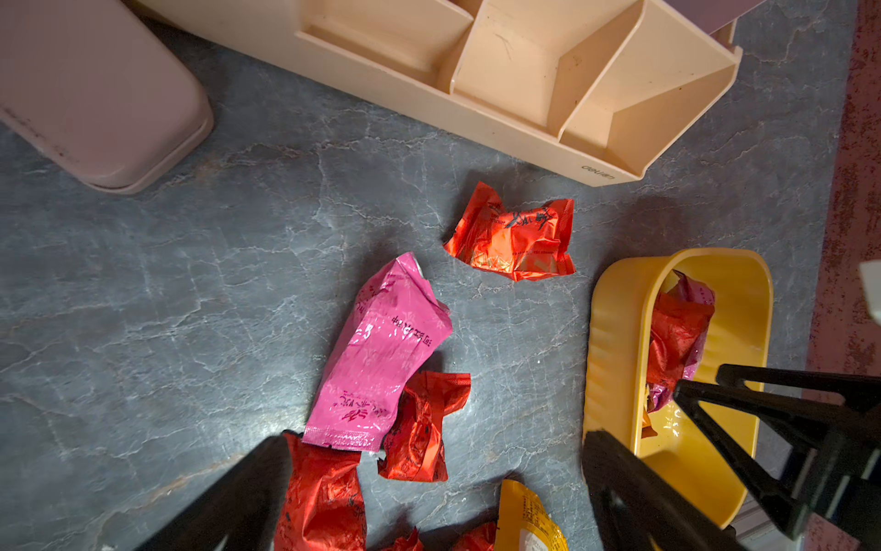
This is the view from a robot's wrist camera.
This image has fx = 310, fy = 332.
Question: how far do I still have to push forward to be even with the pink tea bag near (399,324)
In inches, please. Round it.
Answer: 3 in.

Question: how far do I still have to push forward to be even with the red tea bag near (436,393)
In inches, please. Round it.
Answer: 4 in.

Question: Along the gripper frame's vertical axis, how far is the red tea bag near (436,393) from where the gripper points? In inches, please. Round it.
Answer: Down by 3 in.

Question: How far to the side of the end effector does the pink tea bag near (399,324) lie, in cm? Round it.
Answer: Left by 2 cm.

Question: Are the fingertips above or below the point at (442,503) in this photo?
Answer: Above.

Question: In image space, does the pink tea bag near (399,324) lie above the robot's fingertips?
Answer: Yes.

